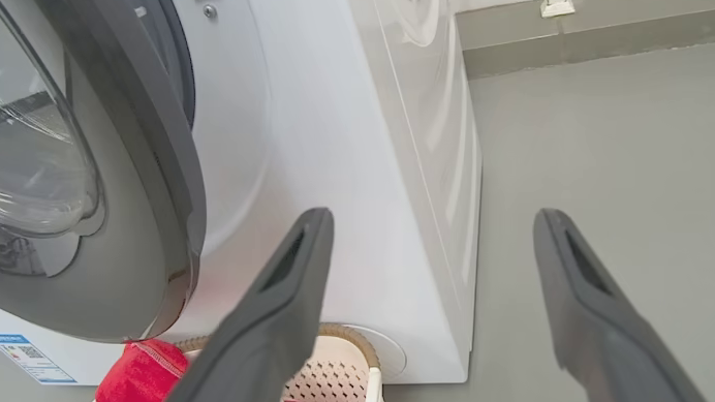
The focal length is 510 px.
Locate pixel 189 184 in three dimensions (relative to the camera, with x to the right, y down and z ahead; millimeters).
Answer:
(-90, -9, 282)

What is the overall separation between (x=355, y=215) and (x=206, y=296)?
0.682 ft

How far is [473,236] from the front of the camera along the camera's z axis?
683 millimetres

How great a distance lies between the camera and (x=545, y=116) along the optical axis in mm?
976

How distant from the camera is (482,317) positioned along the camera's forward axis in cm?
63.9

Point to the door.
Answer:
(118,266)

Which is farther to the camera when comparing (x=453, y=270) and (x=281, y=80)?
(x=453, y=270)

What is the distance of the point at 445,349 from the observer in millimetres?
516

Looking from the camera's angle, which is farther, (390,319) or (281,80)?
(390,319)

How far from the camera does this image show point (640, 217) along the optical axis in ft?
2.246

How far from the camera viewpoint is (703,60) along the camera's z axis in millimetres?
970

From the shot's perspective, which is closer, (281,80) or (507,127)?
(281,80)

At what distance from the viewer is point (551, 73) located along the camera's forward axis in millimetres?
1119

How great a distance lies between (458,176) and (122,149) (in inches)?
16.71

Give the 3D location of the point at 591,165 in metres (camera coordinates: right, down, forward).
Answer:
(0.387, -0.058, 0.811)

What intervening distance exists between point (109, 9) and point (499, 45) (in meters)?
1.042

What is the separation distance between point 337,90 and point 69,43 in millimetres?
164

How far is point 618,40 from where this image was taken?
1079 millimetres
